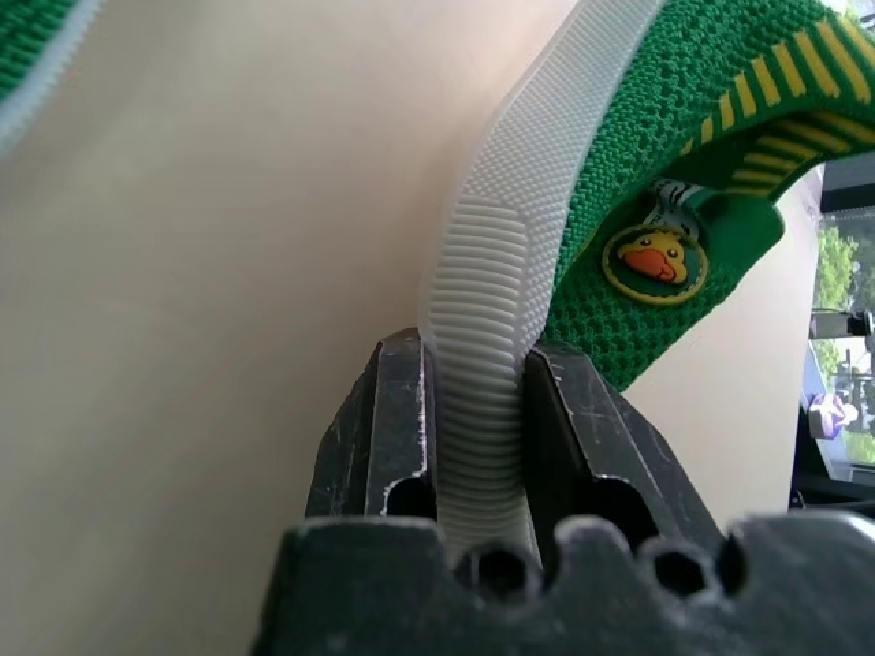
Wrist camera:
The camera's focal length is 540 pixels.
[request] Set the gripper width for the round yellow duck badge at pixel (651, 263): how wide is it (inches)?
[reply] 1.0 in.
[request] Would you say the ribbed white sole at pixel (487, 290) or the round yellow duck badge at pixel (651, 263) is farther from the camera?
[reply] The round yellow duck badge.
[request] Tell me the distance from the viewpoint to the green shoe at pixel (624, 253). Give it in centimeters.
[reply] 13.3 cm.
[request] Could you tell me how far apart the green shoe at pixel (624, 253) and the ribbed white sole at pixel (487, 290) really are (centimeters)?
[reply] 6.4 cm.
